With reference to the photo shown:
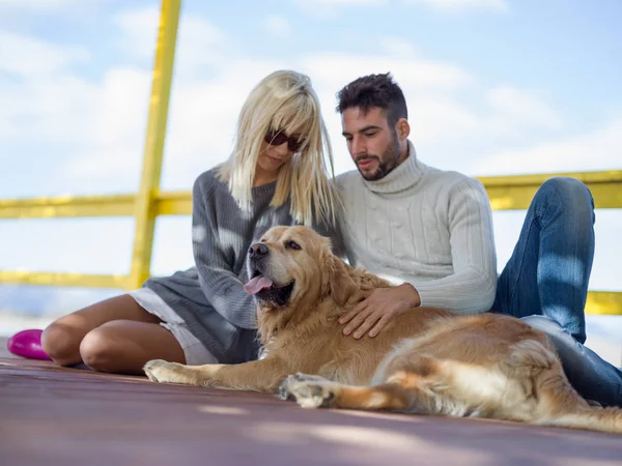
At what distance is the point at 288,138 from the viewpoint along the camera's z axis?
2867mm

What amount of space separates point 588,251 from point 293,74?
5.12 feet

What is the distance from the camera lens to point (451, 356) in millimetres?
1826

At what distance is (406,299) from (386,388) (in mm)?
694

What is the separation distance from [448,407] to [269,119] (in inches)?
62.3

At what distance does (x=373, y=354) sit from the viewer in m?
2.25

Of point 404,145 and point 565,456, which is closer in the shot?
point 565,456

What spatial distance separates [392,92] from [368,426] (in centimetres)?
203

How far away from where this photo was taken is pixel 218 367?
7.49 ft

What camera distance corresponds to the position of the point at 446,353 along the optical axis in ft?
6.07

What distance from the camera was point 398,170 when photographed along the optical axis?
2.91 m

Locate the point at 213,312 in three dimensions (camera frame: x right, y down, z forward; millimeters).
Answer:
(-454, 367, 2914)

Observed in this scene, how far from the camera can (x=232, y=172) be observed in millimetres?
2928

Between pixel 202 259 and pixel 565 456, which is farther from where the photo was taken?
pixel 202 259

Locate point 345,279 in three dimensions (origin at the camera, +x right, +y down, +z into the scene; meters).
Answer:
(0.14, 0.18, 2.47)

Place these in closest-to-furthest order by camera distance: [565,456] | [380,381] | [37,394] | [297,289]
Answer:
[565,456] → [37,394] → [380,381] → [297,289]

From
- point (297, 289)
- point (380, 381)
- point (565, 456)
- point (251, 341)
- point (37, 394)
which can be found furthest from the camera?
point (251, 341)

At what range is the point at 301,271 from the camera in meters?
2.47

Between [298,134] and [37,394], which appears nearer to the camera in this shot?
[37,394]

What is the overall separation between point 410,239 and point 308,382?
1289mm

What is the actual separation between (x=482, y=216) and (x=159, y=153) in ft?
9.49

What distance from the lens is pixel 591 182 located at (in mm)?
3123

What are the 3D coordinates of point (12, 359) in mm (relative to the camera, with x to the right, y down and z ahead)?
(-1374, 586, 2900)
